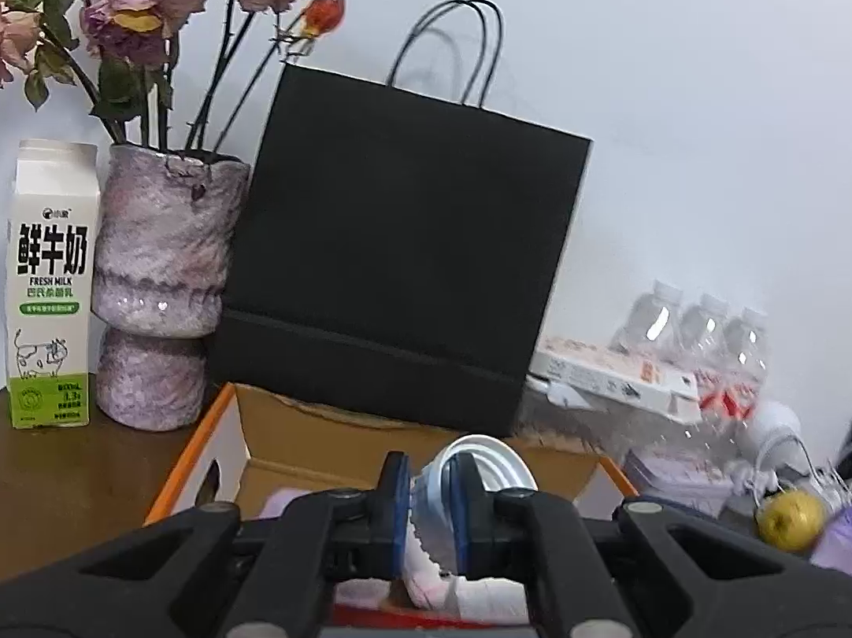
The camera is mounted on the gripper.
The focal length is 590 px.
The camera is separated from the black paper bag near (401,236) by 447 mm.
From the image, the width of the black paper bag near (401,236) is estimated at 249 mm.
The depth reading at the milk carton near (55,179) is 374 mm.
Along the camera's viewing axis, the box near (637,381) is 462 mm out.
